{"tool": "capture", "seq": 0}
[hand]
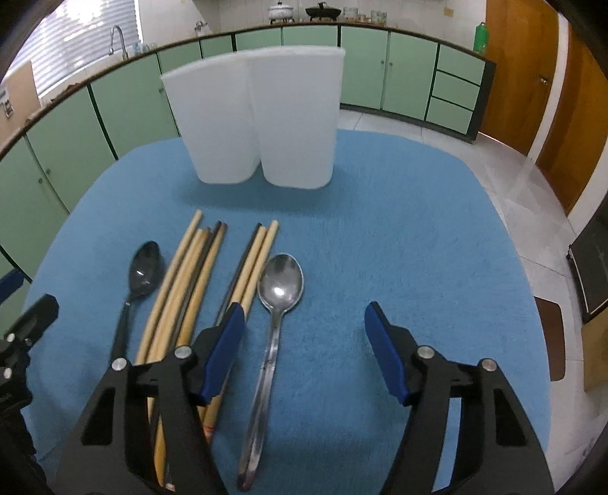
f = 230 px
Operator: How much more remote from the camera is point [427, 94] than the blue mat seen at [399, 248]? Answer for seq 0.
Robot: 1.106 m
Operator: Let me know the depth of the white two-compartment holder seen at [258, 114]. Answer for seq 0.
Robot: 0.156 m
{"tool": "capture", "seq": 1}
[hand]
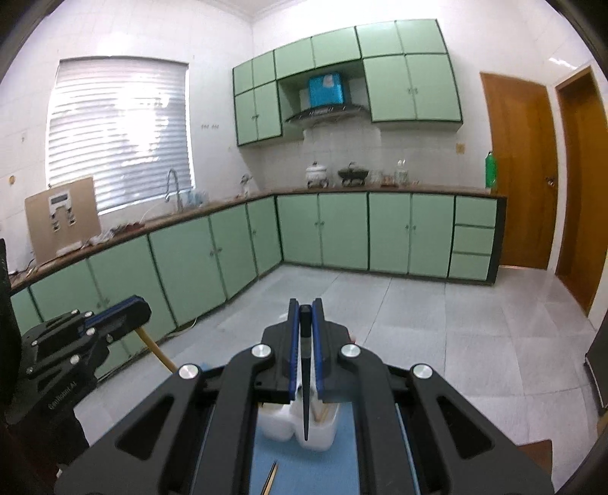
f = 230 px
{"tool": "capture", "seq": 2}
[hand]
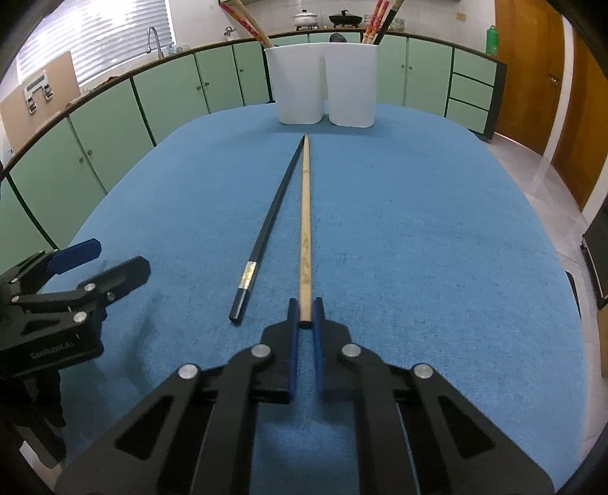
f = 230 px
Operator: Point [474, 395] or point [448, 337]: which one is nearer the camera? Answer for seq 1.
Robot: point [474, 395]
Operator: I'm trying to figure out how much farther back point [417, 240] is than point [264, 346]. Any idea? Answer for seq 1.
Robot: 1.659 m
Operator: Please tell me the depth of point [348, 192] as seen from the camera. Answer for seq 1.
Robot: 1.890 m
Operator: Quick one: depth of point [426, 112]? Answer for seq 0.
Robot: 1.389 m
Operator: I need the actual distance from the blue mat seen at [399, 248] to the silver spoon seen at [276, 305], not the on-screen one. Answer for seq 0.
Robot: 0.100 m
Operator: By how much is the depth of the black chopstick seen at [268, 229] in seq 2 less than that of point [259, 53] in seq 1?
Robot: 2.046 m
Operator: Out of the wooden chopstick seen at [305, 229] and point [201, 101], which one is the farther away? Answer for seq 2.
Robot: point [201, 101]
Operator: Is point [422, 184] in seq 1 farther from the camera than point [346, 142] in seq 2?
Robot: yes
